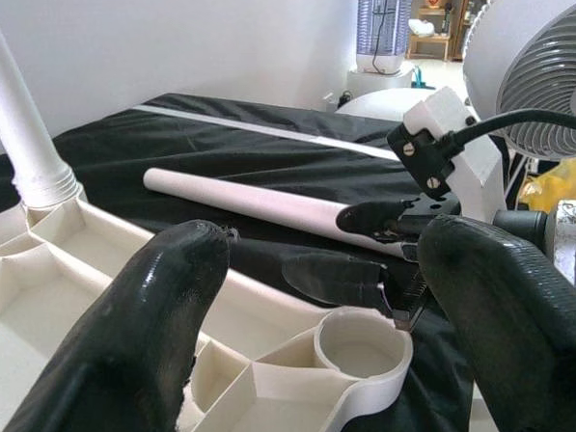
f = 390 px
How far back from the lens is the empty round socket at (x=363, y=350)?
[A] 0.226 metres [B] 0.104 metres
A
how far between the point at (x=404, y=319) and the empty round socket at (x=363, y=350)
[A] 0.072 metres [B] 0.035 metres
B
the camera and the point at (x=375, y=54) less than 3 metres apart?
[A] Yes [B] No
A
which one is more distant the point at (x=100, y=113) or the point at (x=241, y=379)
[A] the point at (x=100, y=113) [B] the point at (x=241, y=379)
A
